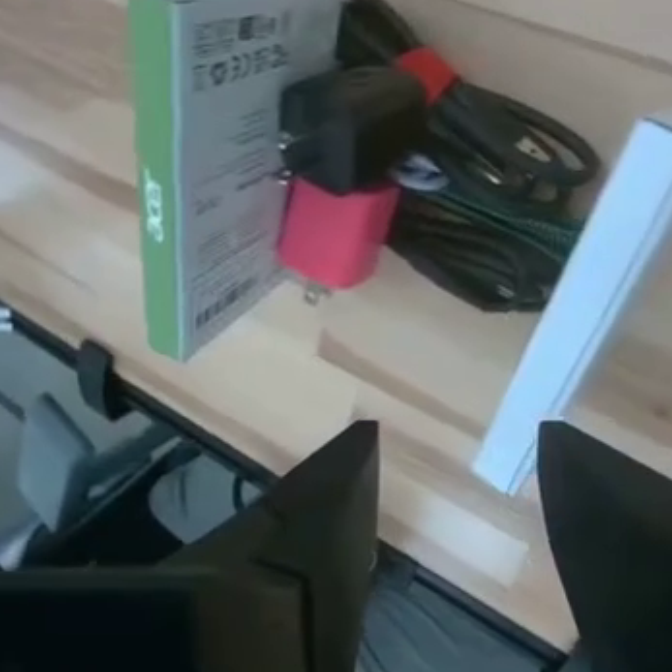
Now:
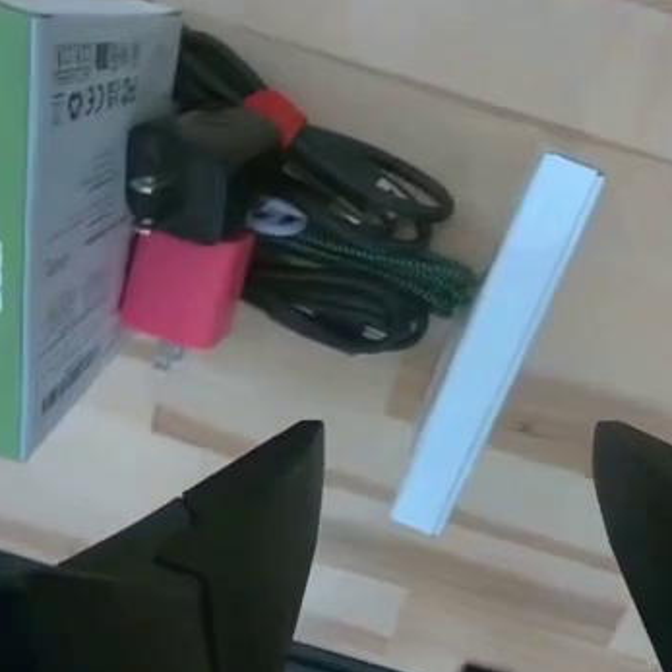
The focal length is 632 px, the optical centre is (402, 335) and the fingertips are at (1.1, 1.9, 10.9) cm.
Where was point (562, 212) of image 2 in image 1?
[652, 187]
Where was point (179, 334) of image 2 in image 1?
[320, 273]
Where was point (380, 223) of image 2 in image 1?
[520, 183]
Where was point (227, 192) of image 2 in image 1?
[355, 150]
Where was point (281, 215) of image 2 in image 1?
[427, 171]
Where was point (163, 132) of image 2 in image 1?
[308, 93]
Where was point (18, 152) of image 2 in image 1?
[168, 112]
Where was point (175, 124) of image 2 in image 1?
[321, 85]
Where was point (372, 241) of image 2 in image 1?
[504, 201]
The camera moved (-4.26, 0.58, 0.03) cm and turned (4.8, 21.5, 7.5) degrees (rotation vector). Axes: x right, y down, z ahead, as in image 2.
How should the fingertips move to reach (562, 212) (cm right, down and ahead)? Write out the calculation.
Match in image 1: (652, 187)
Lens distortion: small
Corrected for the turn = (652, 187) rotated by (-4.8, -21.5, -7.5) degrees = (386, 236)
Parallax in x = 386 - 562 = -176 px
Pixels from centre = 386 - 402 = -16 px
Depth = (focal length · move right - pixels from centre · move ahead) / parallax = (632 · (-4.26) - (-16) · 0.03) / (-176) = (-2692.32 - (-0.48)) / (-176) = -2691.84 / (-176) = 15.3 cm
Right of the camera = (x - centre x) · depth / focal length = (562 - 402) · 15.3 / 632 = 3.9 cm
Down from the camera = (y - centre y) · depth / focal length = (212 - 335) · 15.3 / 632 = -3.0 cm
Offset = (right, down, depth) - fingertips = (3.9, -3.0, 15.3) - (1.1, 1.9, 10.9) = (2.8, -4.9, 4.4) cm
Between the fingers? no
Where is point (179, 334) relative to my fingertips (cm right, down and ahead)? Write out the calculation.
Match in image 1: (320, 273)
Lens distortion: small
Corrected for the turn = (320, 273) rotated by (-4.8, -21.5, -7.5) degrees = (50, 352)
Parallax in x = 50 - 179 = -129 px
Pixels from centre = 50 - 402 = -352 px
Depth = (focal length · move right - pixels from centre · move ahead) / parallax = (632 · (-4.26) - (-352) · 0.03) / (-129) = (-2692.32 - (-10.56)) / (-129) = -2681.76 / (-129) = 20.8 cm
Right of the camera = (x - centre x) · depth / focal length = (179 - 402) · 20.8 / 632 = -7.3 cm
Down from the camera = (y - centre y) · depth / focal length = (334 - 335) · 20.8 / 632 = 0.0 cm
Offset = (right, down, depth) - fingertips = (-7.3, 0.0, 20.8) - (1.1, 1.9, 10.9) = (-8.4, -1.9, 9.9) cm
Between the fingers? no
